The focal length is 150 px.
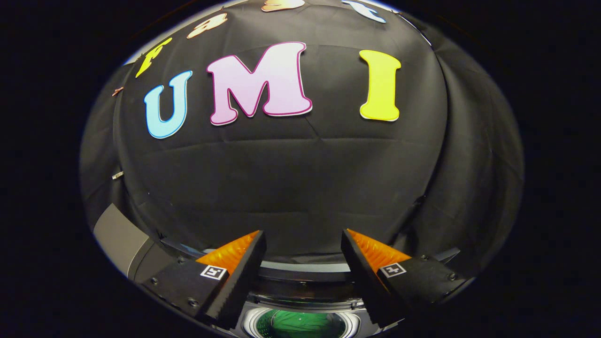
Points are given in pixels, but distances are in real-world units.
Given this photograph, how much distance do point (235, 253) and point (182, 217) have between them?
2.936 ft

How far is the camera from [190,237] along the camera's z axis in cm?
76.9

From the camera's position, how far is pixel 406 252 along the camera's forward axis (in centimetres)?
65.1

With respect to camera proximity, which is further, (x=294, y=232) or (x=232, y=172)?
(x=294, y=232)

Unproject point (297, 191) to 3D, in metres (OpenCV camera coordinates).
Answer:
(-0.022, 0.066, 0.550)

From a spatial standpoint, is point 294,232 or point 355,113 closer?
point 355,113

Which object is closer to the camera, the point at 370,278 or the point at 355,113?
the point at 370,278

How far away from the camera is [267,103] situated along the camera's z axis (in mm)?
406

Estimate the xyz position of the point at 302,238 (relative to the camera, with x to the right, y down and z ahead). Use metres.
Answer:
(-0.007, 0.343, 0.680)

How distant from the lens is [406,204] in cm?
57.7

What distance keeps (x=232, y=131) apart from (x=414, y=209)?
2.852 feet

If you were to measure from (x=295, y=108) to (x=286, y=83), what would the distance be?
9.4 centimetres

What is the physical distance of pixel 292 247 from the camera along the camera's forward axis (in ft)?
2.38

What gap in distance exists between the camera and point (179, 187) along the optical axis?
565 mm

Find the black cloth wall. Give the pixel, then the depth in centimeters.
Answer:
(291,178), 52.6 centimeters

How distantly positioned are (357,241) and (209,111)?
0.57m

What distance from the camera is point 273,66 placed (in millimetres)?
342

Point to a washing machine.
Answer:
(300, 300)

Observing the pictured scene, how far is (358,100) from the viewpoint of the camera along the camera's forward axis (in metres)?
0.39
